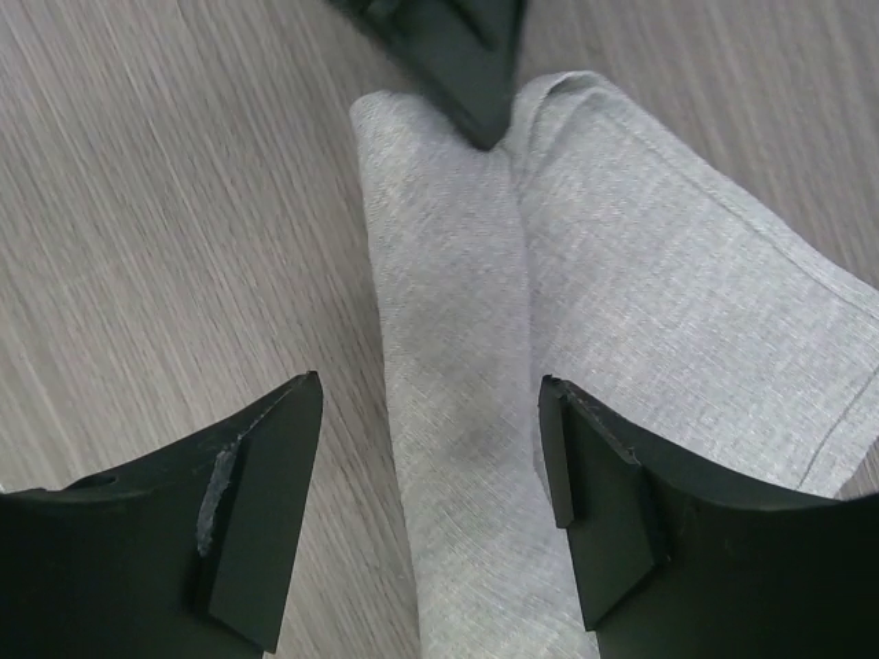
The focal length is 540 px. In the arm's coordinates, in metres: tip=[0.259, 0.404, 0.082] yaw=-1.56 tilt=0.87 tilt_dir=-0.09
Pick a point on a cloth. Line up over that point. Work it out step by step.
Cloth: at (581, 253)
Going straight down, the gripper lands at: (419, 378)
Gap right in the image ≈ 0.067 m
Gap up in the image ≈ 0.048 m
Image right, in the arm's axes = (cos(yaw), sin(yaw)) = (cos(-1.56), sin(-1.56)) = (0.011, -1.000)
Image up, in the arm's axes = (-sin(yaw), cos(yaw)) = (1.000, 0.011)
Move = gap right × image right + gap up × image up = 0.067 × (0.011, -1.000) + 0.048 × (1.000, 0.011) = (0.049, -0.066) m
New position = tip + move = (0.259, 0.404) + (0.049, -0.066) = (0.308, 0.338) m
Distance to move = √(0.049² + (-0.066)²) = 0.082 m
Lined up before moving (within 0.02 m)? 0.082 ≥ 0.02, so no
